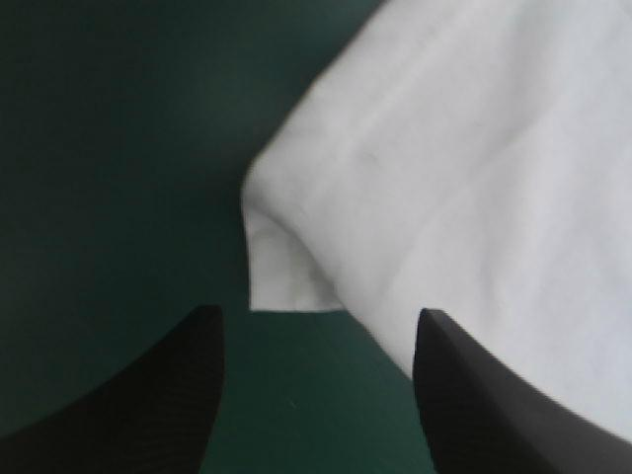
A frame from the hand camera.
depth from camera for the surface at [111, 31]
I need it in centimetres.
14.3 centimetres.

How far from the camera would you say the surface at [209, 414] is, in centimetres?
10.9 centimetres.

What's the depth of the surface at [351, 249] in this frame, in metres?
0.158 metres.

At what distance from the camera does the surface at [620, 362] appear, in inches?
6.7 inches.

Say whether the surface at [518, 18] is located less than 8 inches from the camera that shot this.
Yes.

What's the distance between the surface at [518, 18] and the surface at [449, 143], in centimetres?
4.0 centimetres.

